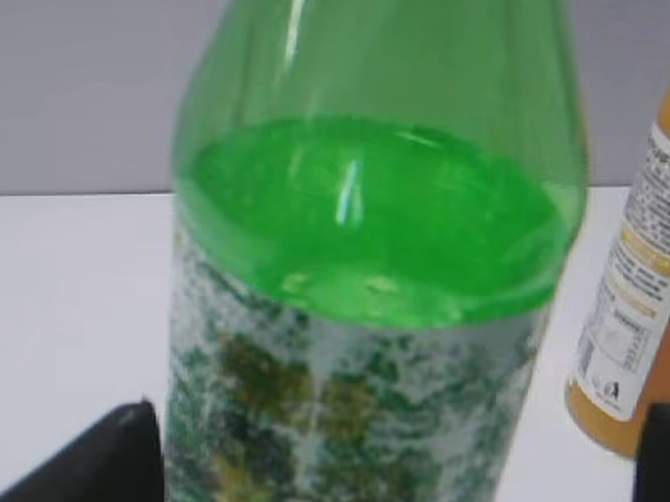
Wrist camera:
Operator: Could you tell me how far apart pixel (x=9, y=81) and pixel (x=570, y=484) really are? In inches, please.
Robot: roughly 12.0 inches
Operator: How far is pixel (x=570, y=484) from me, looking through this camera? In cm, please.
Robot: roughly 28.4 centimeters
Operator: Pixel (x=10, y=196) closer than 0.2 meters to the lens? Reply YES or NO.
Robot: NO
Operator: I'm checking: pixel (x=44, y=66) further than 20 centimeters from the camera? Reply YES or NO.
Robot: YES
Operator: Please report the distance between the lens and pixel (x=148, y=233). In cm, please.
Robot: roughly 37.1 centimeters
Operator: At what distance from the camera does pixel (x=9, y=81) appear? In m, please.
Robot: roughly 0.397 meters
